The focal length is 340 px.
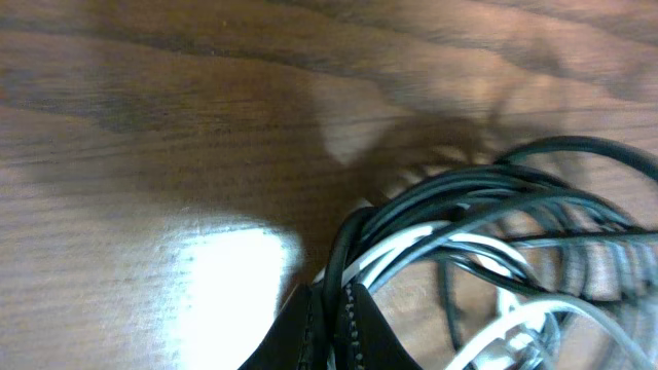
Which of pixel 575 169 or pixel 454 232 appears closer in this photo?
pixel 454 232

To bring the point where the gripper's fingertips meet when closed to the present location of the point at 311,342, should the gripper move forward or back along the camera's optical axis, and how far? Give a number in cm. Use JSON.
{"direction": "back", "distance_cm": 2.6}

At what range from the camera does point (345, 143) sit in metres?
0.107

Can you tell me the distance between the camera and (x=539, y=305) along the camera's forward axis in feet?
0.420

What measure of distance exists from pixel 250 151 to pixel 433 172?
0.064m

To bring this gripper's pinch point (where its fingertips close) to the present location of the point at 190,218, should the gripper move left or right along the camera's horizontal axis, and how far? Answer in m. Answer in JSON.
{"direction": "left", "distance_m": 0.042}

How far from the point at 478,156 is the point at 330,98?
6.0 cm

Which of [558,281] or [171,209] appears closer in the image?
[171,209]

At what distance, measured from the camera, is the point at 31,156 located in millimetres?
86

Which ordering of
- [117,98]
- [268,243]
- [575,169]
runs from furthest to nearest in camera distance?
[575,169] > [268,243] > [117,98]

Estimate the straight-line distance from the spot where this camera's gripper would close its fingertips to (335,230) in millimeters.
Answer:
28

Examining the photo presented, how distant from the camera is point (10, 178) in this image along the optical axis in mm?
86

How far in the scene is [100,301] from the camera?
10.3 cm

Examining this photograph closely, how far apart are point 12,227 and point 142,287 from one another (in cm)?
3.7

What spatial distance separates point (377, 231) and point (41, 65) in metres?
0.098

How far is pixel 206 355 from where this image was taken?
12.0cm

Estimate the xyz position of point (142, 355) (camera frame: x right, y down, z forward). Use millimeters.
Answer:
(-65, 58, 113)

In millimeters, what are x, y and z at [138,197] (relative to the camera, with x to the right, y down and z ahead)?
(-56, 4, 96)

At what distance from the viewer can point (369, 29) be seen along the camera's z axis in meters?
0.097

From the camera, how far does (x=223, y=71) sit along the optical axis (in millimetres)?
91

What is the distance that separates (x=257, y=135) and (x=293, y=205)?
26 mm

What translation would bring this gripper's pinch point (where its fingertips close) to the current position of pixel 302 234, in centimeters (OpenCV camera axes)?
(-0.9, -1.7, 1.9)

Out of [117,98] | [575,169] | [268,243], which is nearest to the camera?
[117,98]

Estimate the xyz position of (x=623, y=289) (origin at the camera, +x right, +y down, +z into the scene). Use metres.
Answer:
(0.123, 0.044, 0.140)

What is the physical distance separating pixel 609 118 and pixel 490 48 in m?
0.066

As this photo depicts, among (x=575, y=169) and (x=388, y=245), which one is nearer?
(x=388, y=245)

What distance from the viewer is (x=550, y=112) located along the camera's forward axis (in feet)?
0.406
